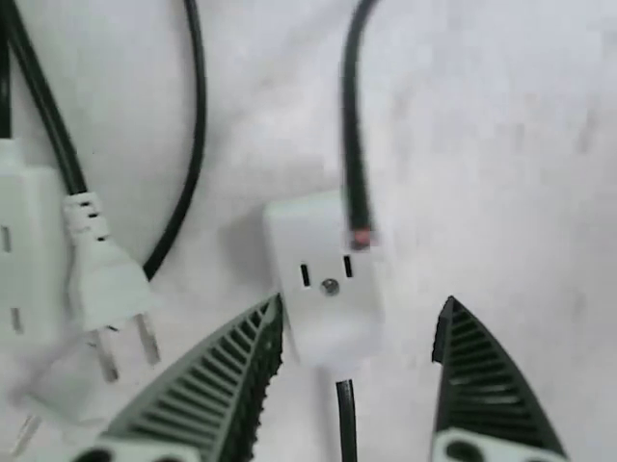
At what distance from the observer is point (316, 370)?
0.148 meters

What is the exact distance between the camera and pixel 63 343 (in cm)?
13.1

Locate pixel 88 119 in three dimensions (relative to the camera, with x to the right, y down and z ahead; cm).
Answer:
(-6.6, -3.3, 13.2)

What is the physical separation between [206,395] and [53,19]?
0.116 metres

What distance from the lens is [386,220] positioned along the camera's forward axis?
0.462 ft

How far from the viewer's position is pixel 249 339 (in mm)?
107

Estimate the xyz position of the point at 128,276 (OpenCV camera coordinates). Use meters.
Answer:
(-0.055, 0.015, 0.134)

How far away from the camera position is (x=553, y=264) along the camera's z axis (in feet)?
0.481

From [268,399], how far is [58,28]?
0.438 feet

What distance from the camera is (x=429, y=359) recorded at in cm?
15.0

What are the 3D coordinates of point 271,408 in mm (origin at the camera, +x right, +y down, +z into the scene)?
(-12, 62, 150)

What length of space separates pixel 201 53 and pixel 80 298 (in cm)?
7.9

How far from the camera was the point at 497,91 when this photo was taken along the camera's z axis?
0.137 meters

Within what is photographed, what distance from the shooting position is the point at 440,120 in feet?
0.449

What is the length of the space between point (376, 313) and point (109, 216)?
88 mm

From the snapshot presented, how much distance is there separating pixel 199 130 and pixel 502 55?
0.315 feet

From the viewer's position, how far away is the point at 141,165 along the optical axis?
0.135 metres

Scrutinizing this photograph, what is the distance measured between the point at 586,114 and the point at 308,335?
11.3 centimetres
